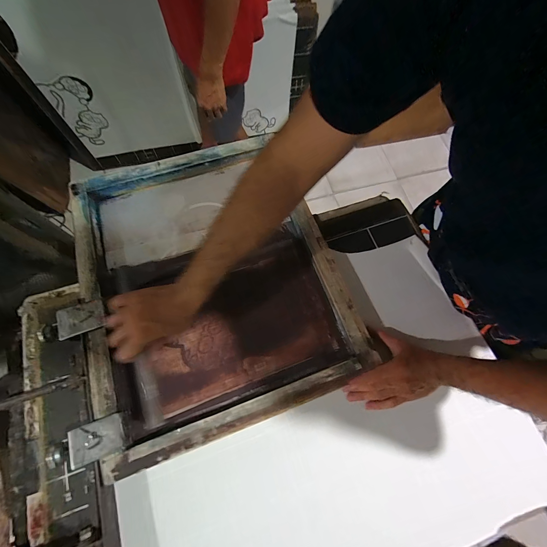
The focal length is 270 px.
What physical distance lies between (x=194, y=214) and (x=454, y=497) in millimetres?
707

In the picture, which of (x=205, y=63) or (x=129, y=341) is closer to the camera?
(x=129, y=341)

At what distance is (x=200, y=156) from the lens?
1.979 ft

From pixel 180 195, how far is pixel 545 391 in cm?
69.4

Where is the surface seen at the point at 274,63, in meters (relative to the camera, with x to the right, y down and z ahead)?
(0.003, -0.934, 1.194)

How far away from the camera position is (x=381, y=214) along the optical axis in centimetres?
60.3

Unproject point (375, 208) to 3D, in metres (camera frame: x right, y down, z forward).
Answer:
(0.230, -0.147, 0.607)

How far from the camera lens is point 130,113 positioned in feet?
4.204

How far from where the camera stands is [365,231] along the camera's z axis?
597 millimetres

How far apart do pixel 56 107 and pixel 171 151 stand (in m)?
0.502

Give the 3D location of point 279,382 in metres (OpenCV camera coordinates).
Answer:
(0.010, 0.197, 0.484)

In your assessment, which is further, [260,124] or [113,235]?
[260,124]

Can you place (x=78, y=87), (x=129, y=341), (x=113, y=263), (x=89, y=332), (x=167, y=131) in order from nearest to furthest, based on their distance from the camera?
(x=129, y=341) → (x=89, y=332) → (x=113, y=263) → (x=78, y=87) → (x=167, y=131)

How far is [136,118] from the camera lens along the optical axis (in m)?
1.317

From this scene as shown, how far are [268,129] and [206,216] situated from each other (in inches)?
47.08

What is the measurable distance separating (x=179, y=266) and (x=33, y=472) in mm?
395

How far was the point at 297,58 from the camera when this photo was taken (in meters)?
1.226

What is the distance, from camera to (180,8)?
0.696 meters

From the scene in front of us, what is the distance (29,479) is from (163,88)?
1.387 metres

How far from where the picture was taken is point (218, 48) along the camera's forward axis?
0.647 meters

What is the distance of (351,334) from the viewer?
18.98 inches

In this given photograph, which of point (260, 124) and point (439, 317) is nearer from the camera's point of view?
point (439, 317)

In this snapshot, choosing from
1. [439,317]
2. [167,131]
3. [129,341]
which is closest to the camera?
[129,341]
